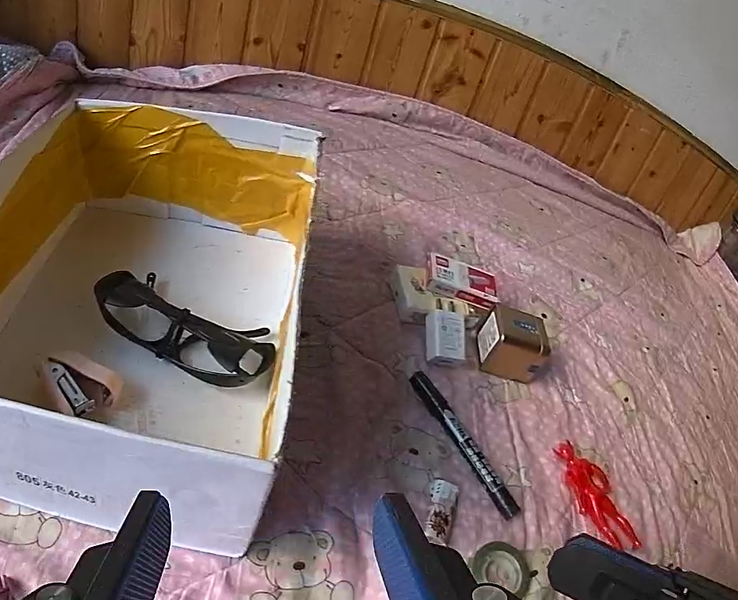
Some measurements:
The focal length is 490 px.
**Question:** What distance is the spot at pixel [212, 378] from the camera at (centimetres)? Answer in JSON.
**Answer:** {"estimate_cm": 32.4}

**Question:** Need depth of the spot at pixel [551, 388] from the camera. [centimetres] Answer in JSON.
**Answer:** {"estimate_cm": 44.6}

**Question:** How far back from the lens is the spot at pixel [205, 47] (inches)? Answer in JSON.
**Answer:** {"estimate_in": 26.1}

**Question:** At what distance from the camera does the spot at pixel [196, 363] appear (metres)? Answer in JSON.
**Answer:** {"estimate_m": 0.335}

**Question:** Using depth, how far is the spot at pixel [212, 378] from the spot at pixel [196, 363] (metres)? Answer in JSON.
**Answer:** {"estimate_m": 0.021}

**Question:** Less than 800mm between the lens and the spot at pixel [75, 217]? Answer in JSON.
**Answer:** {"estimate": true}

